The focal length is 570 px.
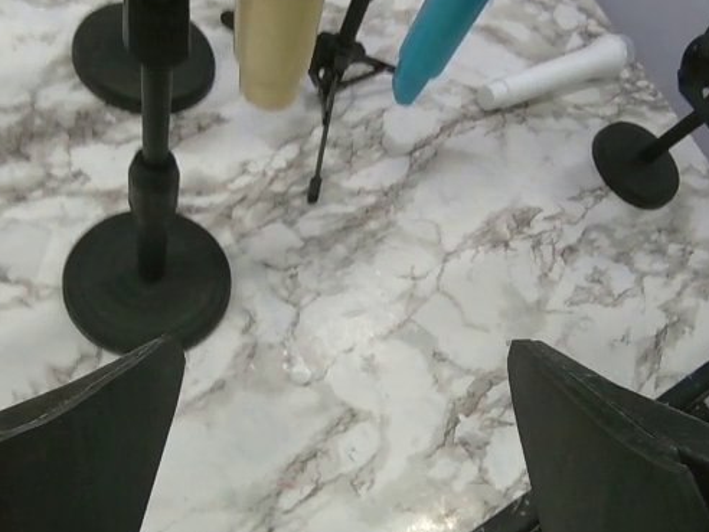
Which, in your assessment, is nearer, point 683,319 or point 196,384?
point 196,384

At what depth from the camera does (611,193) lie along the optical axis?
603 mm

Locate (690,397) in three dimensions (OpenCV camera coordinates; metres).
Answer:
(0.321, 0.125, 0.520)

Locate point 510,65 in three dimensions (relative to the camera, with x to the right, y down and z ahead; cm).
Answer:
(17.7, -22.6, 63.7)

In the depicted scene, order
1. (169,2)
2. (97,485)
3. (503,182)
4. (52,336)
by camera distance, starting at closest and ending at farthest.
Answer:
(97,485) < (169,2) < (52,336) < (503,182)

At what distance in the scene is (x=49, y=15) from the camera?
46.9 cm

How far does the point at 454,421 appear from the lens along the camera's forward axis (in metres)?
0.432

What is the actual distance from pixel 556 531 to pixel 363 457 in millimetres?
302

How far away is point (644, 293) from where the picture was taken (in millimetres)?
557

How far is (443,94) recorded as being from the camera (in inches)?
22.86

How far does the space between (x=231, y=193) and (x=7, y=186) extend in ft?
0.504

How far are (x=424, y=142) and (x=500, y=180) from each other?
0.086m

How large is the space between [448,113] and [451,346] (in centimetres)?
24.8

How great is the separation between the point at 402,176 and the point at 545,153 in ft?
0.590

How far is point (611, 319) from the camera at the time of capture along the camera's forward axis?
20.76 inches

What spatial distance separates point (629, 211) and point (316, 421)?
0.417 meters

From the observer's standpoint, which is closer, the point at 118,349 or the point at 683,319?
the point at 118,349

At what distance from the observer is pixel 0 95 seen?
1.398 feet

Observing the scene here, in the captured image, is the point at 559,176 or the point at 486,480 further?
the point at 559,176

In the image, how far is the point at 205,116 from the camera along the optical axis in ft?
1.563

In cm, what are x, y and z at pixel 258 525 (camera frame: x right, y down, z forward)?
(-6.2, 16.7, 35.8)

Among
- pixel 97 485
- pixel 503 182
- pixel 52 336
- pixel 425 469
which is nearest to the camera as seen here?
pixel 97 485

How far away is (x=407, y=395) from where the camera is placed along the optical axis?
0.429 metres
